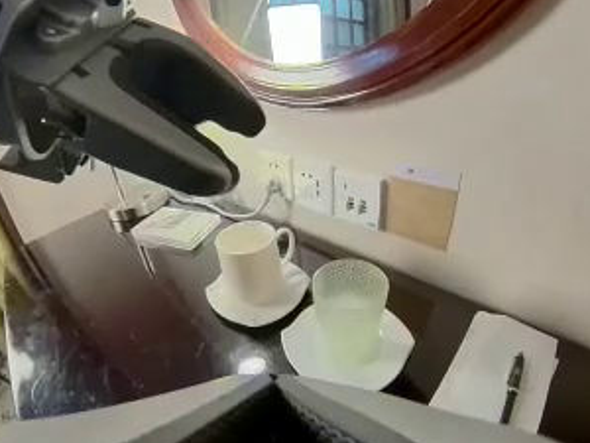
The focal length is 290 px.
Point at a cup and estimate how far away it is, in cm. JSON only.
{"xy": [250, 256], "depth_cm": 36.9}
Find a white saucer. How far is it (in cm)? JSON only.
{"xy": [301, 337], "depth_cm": 35.2}
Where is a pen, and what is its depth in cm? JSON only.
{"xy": [516, 369], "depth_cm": 25.8}
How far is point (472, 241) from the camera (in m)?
0.354
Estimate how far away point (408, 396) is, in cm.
27.1
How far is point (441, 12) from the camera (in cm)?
25.5
